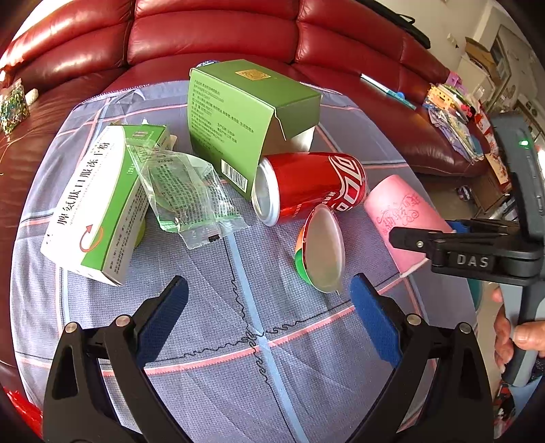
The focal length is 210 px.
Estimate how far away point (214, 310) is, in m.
0.14
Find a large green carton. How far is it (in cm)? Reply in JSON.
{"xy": [238, 115], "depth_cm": 13.1}
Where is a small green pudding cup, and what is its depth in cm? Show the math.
Location: (320, 248)
Endpoints: (319, 204), (319, 291)
Apparent size = 291 - 204 = 87 px
Real size ≈ 6.5 cm
Depth = focal length · real size / apparent size = 210 · 6.5 / 87 = 15.7 cm
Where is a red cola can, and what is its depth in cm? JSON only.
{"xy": [306, 185], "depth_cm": 14.7}
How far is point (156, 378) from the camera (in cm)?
9.8
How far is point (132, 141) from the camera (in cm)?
14.2
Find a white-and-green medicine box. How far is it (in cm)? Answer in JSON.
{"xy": [95, 204], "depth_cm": 10.9}
